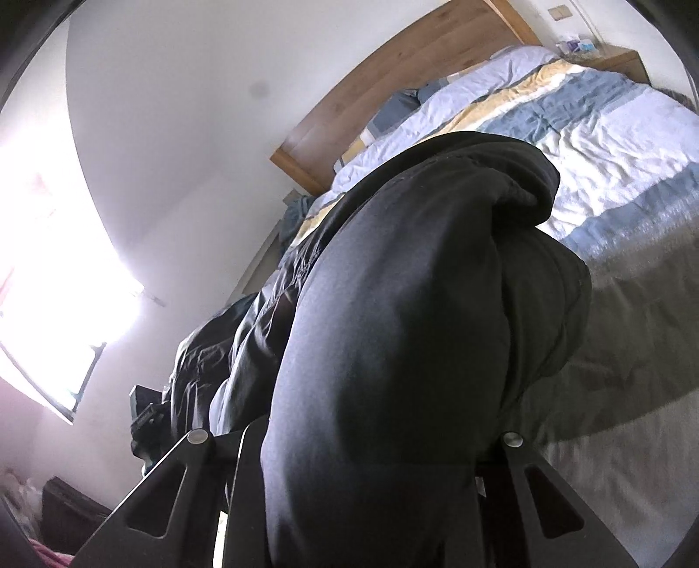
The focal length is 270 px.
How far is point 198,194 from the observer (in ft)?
5.28

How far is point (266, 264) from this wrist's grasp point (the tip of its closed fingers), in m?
1.94

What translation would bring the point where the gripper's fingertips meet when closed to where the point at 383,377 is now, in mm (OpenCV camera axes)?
(6, -17, -67)

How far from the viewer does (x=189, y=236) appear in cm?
151.2

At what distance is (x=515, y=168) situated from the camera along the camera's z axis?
0.10m

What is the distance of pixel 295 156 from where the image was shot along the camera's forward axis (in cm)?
161.1

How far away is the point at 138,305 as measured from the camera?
1.17 meters

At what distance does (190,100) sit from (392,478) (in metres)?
2.37

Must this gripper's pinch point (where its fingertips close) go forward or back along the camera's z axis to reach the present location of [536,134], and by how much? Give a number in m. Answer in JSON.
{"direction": "forward", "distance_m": 0.268}

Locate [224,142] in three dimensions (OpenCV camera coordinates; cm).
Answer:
(-98.7, -118.7, 164.8)

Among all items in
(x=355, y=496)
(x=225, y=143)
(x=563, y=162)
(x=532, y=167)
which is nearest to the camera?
(x=355, y=496)

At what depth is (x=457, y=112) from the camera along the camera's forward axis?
844 millimetres

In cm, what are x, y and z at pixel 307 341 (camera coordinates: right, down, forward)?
(-1.4, 1.3, 7.7)

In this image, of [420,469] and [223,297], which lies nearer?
[420,469]

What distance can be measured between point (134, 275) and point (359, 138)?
1.52m

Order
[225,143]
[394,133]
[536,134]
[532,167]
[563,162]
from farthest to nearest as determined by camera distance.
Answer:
[225,143]
[394,133]
[536,134]
[563,162]
[532,167]

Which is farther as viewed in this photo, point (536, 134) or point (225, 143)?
point (225, 143)

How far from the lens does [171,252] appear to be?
1.40 meters

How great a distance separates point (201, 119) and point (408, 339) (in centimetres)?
231.8

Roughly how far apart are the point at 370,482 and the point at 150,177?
207.9cm

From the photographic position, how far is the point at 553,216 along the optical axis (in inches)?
10.73

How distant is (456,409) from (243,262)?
1.94 m

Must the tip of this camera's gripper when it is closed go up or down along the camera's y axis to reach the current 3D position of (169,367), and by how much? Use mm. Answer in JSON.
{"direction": "down", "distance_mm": 360}

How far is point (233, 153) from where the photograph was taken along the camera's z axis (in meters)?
1.71

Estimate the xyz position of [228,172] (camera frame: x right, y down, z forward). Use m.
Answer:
(-1.006, -1.001, 1.832)

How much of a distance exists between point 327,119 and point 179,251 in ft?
4.04

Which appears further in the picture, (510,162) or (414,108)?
(414,108)
